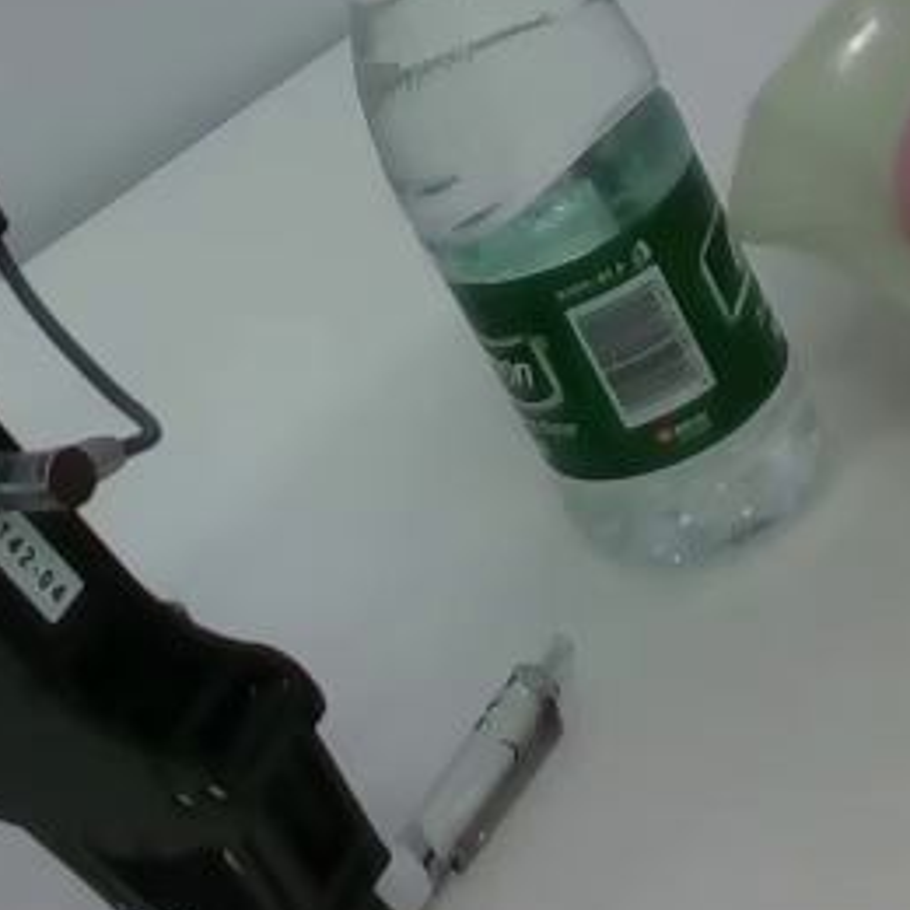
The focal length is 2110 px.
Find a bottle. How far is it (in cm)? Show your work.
Location: (582, 236)
Edges: (415, 229), (671, 100)
Size in the image = sqrt((671 - 415)**2 + (229 - 100)**2) = 287 px
True size ~ 5.8 cm
Depth = focal length * true size / size in the image = 2110 * 5.8 / 287 = 42.6 cm
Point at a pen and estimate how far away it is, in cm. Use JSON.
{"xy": [460, 796], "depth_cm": 42.0}
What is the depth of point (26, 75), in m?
0.852
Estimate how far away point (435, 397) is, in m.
0.586
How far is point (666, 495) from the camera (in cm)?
44.7
